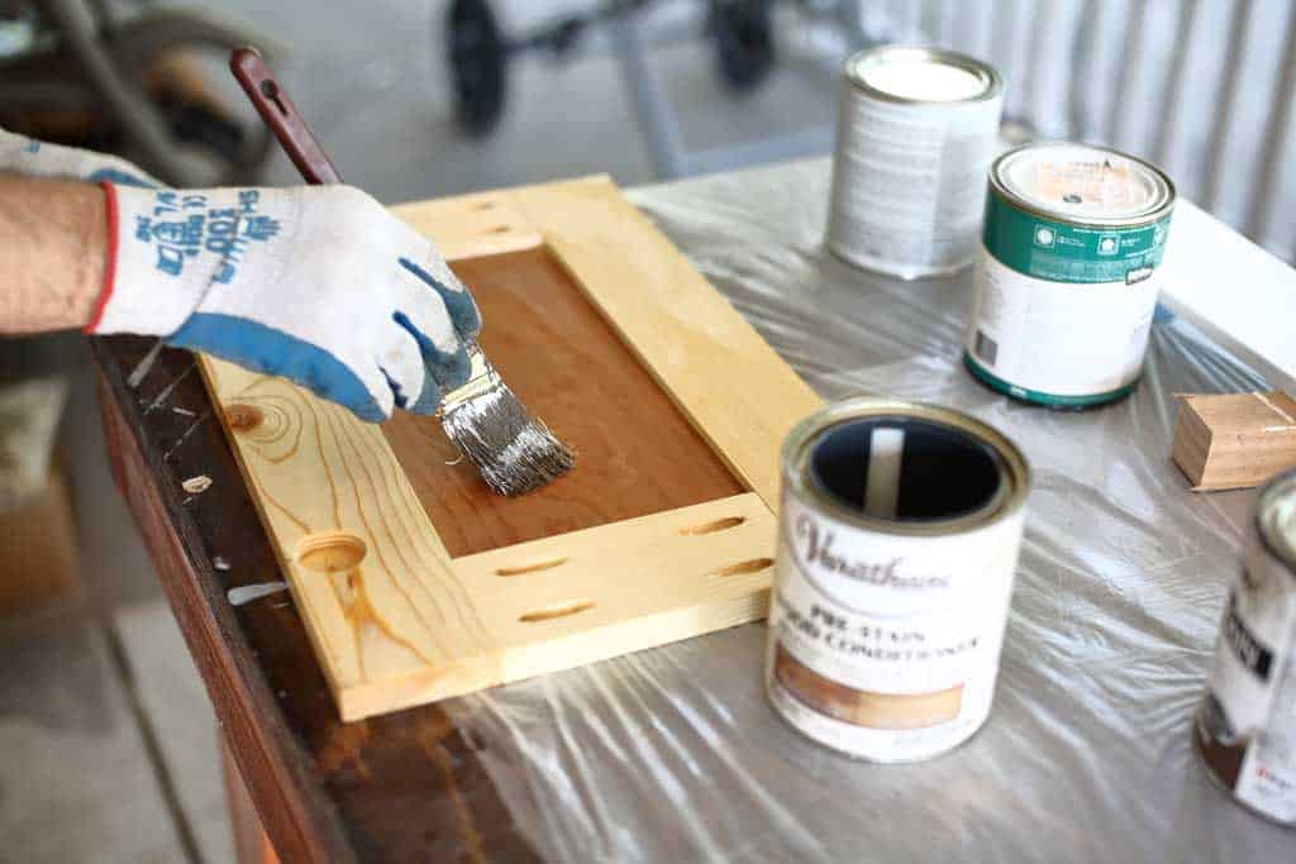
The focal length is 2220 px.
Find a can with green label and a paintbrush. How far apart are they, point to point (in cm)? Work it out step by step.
Can with green label: at (1067, 273), depth ≈ 116.0 cm
Paintbrush: at (482, 394), depth ≈ 115.9 cm
Difference in the image plane ≈ 31.2 cm
Depth difference = 116.0 - 115.9 = 0.1 cm
Total distance = sqrt(difference in the image plane^2 + depth difference^2) = sqrt(31.2^2 + 0.1^2) = 31.2 cm
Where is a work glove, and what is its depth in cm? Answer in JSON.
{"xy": [291, 291], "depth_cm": 107.8}
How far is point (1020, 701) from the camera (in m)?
1.031
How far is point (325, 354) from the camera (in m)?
1.075
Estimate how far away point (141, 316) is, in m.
1.067
